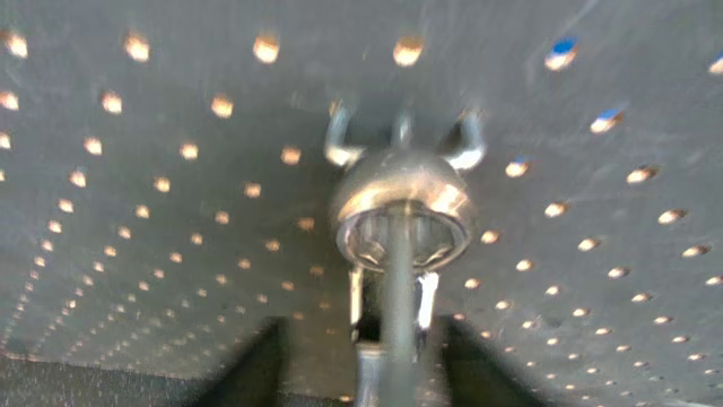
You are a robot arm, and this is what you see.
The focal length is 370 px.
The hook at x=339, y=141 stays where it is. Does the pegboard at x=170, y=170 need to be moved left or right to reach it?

Right.

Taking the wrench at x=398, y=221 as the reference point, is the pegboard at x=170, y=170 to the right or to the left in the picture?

Left.

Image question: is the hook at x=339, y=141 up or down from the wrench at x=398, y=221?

Up.

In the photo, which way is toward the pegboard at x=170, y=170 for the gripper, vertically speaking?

Up.

